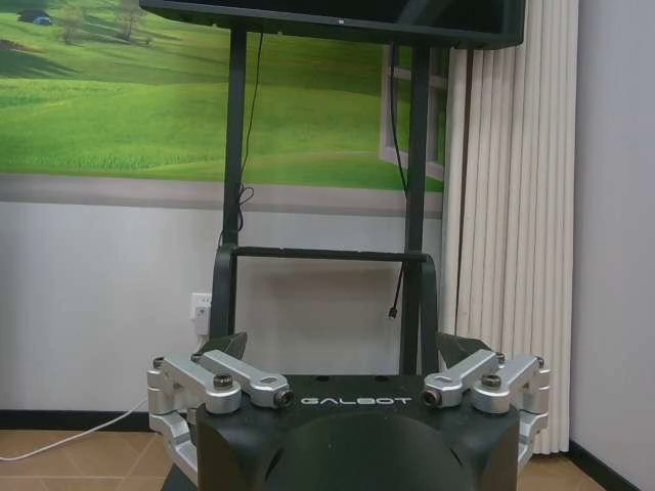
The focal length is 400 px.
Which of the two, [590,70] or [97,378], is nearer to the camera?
[590,70]

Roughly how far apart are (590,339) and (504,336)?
0.227m

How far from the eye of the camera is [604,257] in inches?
41.61

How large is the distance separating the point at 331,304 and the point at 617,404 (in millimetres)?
794

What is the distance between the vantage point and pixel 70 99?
1.185 meters

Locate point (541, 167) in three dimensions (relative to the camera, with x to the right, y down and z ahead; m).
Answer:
(0.622, -0.229, 1.125)

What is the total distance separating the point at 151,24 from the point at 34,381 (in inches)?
44.61

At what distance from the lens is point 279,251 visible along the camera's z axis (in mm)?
934

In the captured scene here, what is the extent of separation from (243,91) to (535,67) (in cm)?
82.2

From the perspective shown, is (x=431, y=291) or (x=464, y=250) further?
(x=464, y=250)

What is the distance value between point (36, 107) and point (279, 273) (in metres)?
0.873

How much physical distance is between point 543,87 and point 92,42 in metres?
1.320

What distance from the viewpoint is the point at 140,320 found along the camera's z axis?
121.5 cm

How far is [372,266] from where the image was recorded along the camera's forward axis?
1.238 metres

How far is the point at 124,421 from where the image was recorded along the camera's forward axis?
120.8 centimetres

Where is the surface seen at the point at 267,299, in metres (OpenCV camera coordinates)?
(-0.166, 0.157, 1.237)

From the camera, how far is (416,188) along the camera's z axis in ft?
3.732

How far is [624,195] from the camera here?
100.0cm

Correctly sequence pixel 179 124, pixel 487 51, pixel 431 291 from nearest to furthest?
pixel 431 291, pixel 487 51, pixel 179 124

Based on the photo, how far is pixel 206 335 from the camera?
1203mm

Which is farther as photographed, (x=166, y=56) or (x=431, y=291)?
(x=166, y=56)

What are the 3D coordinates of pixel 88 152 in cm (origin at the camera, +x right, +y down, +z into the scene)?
(-69.7, -28.5, 119.2)

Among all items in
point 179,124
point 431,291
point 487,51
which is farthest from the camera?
point 179,124
